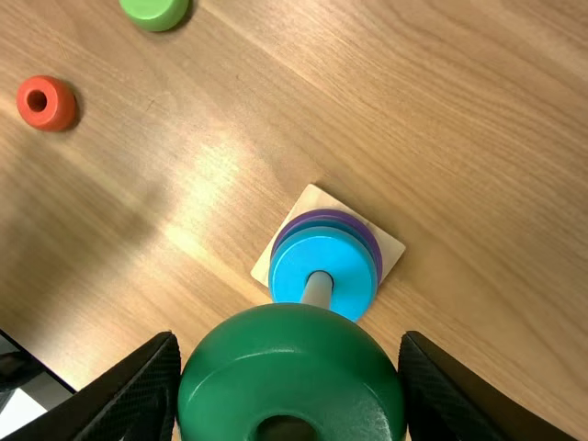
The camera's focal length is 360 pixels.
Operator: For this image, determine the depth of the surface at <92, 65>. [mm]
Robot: 291 millimetres
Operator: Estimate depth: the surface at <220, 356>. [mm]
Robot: 80 millimetres
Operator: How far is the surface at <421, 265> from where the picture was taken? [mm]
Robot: 272 millimetres
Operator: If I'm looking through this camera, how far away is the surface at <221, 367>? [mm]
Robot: 79 millimetres
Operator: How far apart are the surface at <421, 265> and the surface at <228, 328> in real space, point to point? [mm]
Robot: 220 millimetres
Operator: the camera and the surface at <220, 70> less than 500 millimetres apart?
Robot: yes
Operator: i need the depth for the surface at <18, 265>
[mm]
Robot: 321 millimetres
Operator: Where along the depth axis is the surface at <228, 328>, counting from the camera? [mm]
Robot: 86 millimetres
